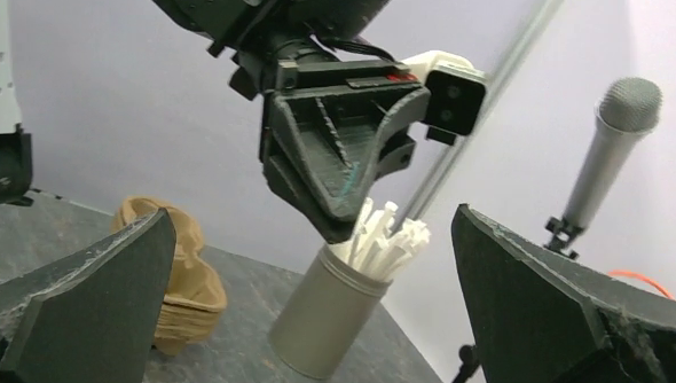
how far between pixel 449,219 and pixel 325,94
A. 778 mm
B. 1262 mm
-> A.
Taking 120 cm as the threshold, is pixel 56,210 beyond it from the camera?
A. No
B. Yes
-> A.
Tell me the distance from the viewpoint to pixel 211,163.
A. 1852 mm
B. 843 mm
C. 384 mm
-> B.
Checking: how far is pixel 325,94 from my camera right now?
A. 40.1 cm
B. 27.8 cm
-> B.
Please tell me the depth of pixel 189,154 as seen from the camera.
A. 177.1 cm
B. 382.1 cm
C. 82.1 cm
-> C.
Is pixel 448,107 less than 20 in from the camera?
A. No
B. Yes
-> B.
